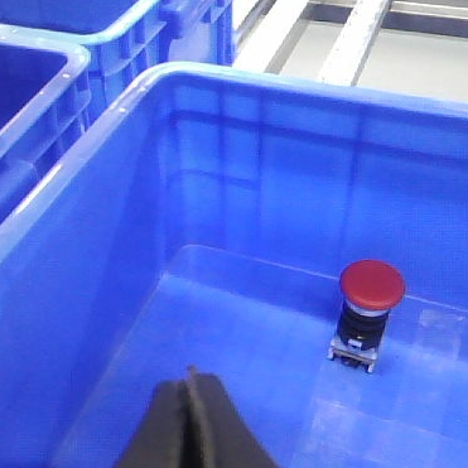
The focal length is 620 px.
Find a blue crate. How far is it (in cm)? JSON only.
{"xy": [189, 237], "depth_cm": 51.6}
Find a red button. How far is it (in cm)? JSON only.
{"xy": [372, 285], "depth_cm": 38.3}
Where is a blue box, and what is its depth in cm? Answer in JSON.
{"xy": [139, 18], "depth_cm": 48.8}
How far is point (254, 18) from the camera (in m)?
0.909
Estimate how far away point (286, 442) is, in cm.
39.8
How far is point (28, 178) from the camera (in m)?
0.386
